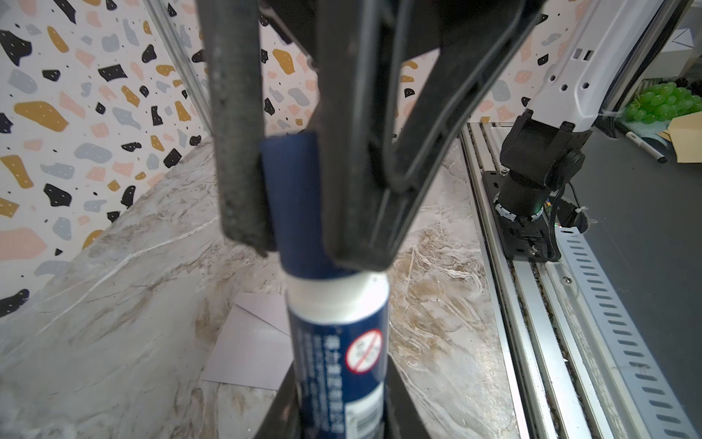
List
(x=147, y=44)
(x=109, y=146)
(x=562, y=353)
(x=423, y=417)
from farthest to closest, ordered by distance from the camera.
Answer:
(x=147, y=44) → (x=109, y=146) → (x=562, y=353) → (x=423, y=417)

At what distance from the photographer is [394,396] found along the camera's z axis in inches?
2.77

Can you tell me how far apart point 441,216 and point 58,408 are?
569 millimetres

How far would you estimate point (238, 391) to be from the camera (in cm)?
28.1

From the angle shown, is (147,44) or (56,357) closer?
(56,357)

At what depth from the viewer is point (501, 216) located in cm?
39.9

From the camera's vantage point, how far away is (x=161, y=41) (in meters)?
0.601

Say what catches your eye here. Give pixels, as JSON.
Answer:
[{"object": "marker", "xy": [642, 145]}, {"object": "dark blue cap", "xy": [296, 198]}]

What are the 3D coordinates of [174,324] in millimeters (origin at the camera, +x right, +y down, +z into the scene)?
(-240, 121, 344)

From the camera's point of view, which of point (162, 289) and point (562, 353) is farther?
point (162, 289)

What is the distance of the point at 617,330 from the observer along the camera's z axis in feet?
0.933

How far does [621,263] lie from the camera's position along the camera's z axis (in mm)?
338

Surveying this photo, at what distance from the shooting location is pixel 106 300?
38.1 centimetres

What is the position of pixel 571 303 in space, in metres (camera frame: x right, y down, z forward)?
(0.285, 0.084, 0.309)

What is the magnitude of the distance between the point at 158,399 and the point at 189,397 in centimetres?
3.8

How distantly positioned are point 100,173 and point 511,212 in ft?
2.563

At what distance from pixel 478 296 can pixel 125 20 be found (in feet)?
2.776

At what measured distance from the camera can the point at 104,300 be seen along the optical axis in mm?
381
